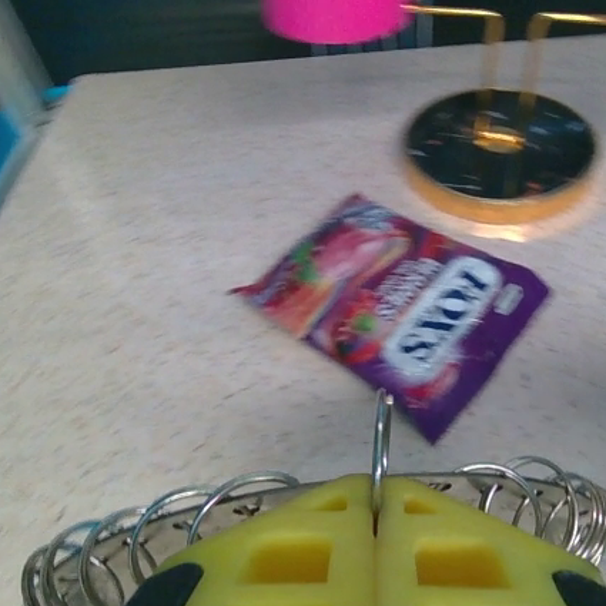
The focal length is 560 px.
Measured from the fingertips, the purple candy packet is 245 mm away.
